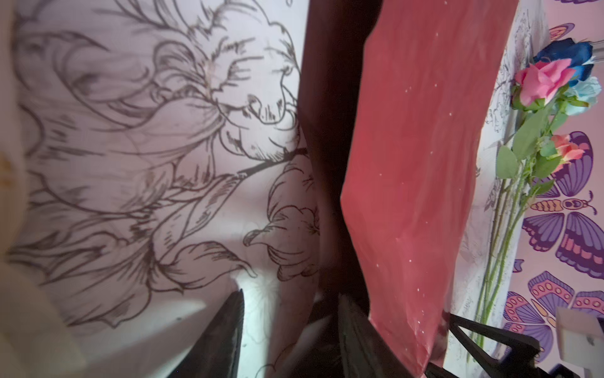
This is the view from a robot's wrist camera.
the point at column 81, row 162 range from camera (millimeters): 61
the point at column 105, row 213 distance to camera (millimeters): 66
3D dist the point at column 81, row 162 to the point at column 195, row 142 (millimeters): 31
estimated depth of the point at column 113, row 130 (millimeters): 64
distance from camera to the point at column 195, row 142 (millimeters): 77
measured depth of the point at column 218, row 115 (millimeters): 81
